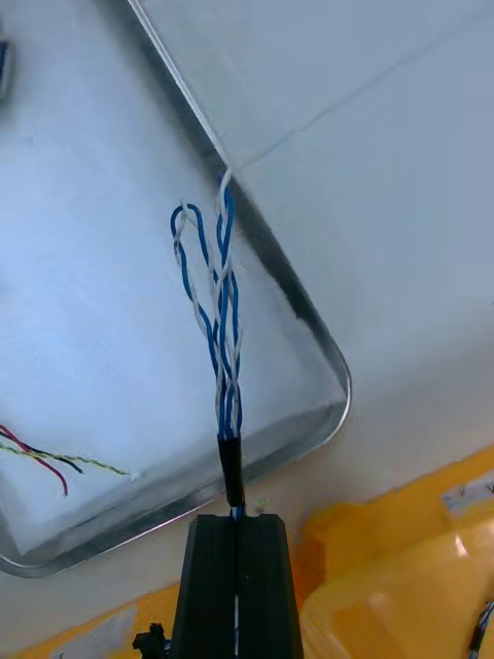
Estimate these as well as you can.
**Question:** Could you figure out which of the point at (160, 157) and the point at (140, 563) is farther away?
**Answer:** the point at (140, 563)

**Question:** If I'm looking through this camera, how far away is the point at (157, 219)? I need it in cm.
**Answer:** around 22.7 centimetres

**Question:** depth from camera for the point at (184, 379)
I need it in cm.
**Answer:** around 24.5 centimetres

